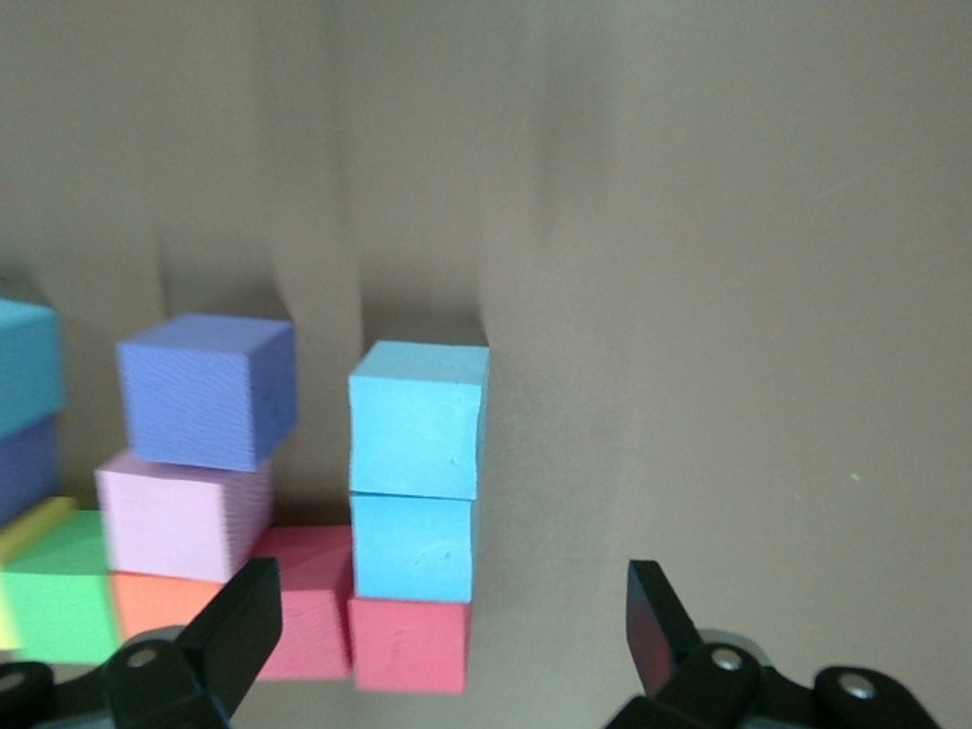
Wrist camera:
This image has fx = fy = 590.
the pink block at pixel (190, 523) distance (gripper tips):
19cm
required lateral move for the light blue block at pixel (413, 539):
Left
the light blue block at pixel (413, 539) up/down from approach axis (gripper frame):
3cm down
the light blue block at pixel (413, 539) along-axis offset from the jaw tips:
12cm
